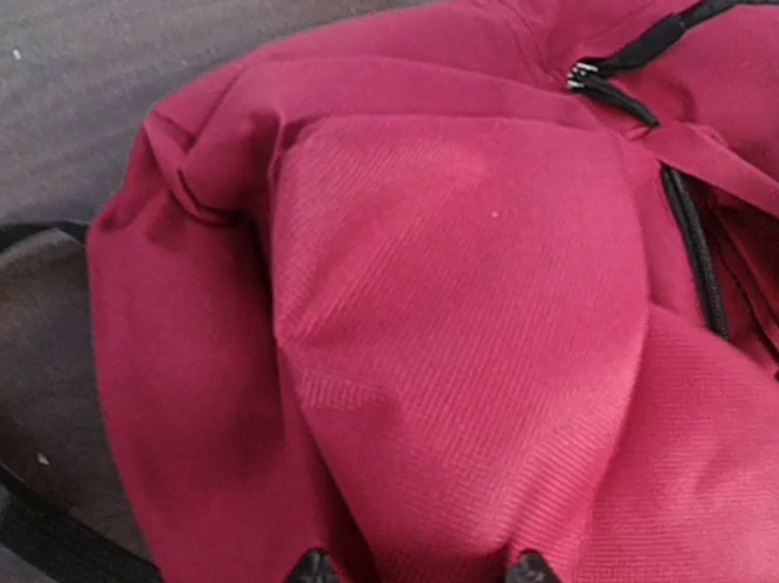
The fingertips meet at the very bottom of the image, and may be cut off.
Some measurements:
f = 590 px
(1) What is the distance that the fingertips are from the black bag strap at <75, 555> in inches?
Solution: 6.3 inches.
(2) If the gripper moves 3 inches in the direction it points, is it still short of the red bag at <413, 281>, or not?
Solution: no
(3) The red bag at <413, 281>: lateral and vertical shift needed to align the TCP in inches?
Solution: That's 0.1 inches to the left and 1.6 inches up.
